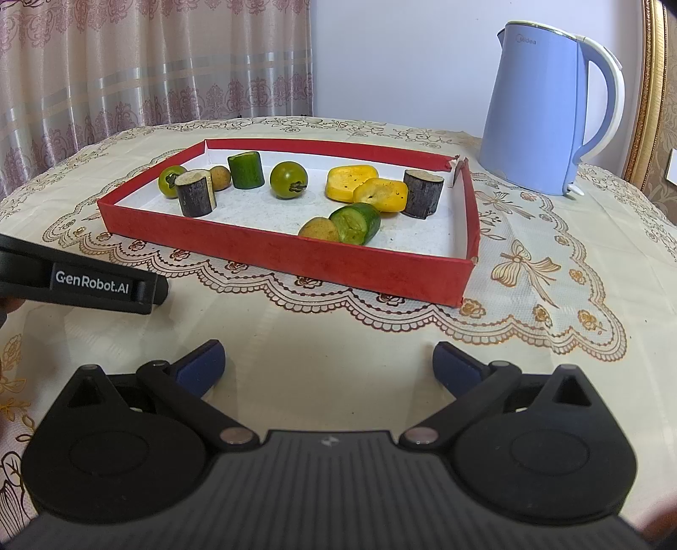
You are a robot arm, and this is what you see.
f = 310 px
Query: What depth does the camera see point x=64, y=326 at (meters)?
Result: 0.157 m.
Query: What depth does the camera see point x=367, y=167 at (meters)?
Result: 0.276 m.
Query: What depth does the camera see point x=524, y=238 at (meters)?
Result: 0.243 m.
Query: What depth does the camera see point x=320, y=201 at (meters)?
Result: 0.284 m.
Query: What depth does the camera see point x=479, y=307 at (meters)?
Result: 0.179 m.
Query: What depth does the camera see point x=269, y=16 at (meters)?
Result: 0.935 m.
